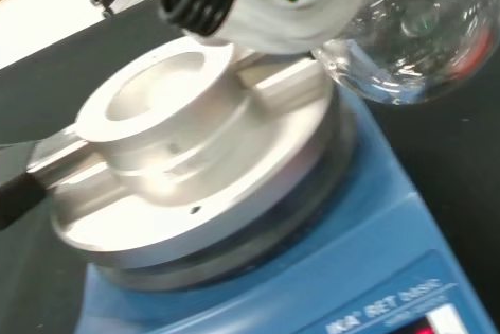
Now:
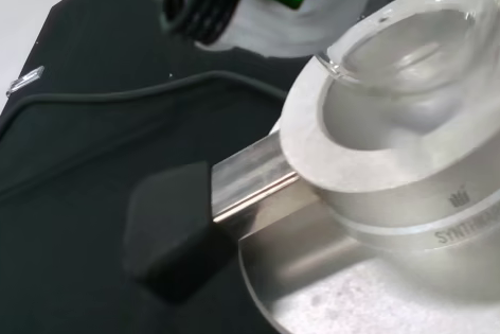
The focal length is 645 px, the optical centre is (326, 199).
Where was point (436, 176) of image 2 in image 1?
[157, 128]
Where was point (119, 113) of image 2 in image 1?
hidden
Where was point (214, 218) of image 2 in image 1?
[28, 170]
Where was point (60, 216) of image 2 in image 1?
out of view
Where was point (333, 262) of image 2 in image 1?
[108, 200]
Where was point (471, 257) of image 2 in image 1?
[185, 186]
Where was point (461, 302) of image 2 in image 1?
[171, 208]
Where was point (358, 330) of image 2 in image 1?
[111, 231]
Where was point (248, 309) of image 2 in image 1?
hidden
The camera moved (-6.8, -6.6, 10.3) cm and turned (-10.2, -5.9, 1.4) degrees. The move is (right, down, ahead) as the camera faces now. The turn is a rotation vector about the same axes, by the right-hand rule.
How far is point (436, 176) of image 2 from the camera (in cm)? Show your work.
In image 1: (157, 128)
Lens distortion: small
Without the rotation = (157, 128) rotated by (10.2, 5.9, -1.4) degrees = (219, 14)
Disparity in x = 219 − 436 = -217 px
Pixels from centre = 219 − 326 = -107 px
Depth = (focal length × move right − pixels from centre × move ahead) ÷ disparity = (645 × (-6.8) − (-107) × 10.3) ÷ (-217) = (-4386 − (-1102.1)) ÷ (-217) = -3283.9 ÷ (-217) = 15.1 cm
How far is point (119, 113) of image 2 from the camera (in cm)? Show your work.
In image 1: hidden, so can't triangulate
Depth by eye ≈ 51.3 cm
